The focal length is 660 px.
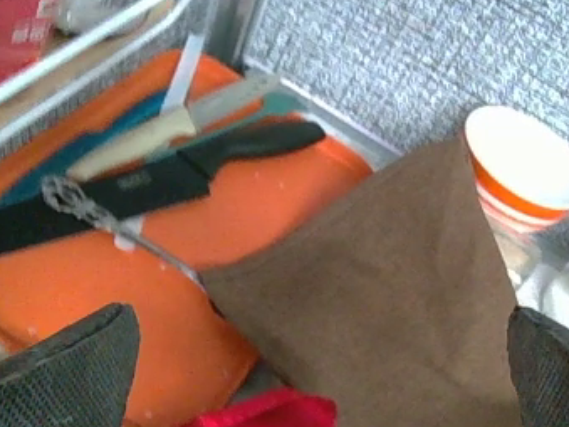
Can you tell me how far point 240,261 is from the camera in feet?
1.535

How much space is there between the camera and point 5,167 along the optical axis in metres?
0.461

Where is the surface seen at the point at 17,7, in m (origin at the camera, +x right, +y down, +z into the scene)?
(-0.075, -0.058, 0.191)

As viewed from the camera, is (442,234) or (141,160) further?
(141,160)

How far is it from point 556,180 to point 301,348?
0.277 m

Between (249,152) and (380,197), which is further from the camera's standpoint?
(249,152)

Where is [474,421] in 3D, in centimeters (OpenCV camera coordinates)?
(12.3, 13.5, 41.5)

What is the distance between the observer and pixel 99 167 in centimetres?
48.3

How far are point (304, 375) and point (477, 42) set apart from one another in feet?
1.096

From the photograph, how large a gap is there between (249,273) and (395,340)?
0.112 metres

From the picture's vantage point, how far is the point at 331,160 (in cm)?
56.2

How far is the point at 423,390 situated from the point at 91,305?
223 millimetres

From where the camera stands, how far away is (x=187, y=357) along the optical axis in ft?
1.357

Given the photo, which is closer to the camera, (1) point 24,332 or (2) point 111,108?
(1) point 24,332

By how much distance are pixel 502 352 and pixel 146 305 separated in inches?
9.63

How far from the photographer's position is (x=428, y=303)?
1.527 feet

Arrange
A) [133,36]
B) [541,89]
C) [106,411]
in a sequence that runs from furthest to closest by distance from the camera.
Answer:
[541,89]
[133,36]
[106,411]

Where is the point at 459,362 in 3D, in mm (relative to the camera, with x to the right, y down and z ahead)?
(121, 103, 446)

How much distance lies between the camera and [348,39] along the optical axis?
2.024 ft

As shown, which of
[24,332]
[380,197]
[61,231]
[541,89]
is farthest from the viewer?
[541,89]

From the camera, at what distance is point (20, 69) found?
21.5 centimetres

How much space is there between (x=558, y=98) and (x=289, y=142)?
238 mm

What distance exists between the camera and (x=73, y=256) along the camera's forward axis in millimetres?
438
